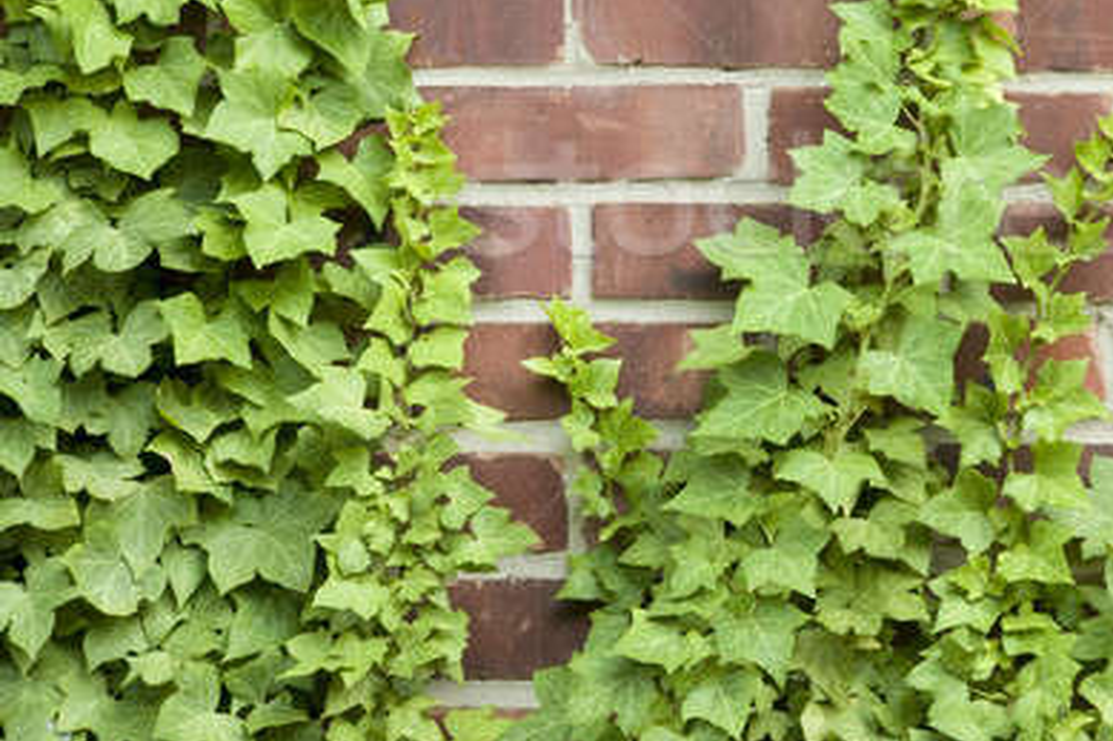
> how long is the thing, the red brick at pixel (1034, 115)
19cm
> Could you estimate how far the red brick at pixel (1034, 115) is from the camera?
141cm
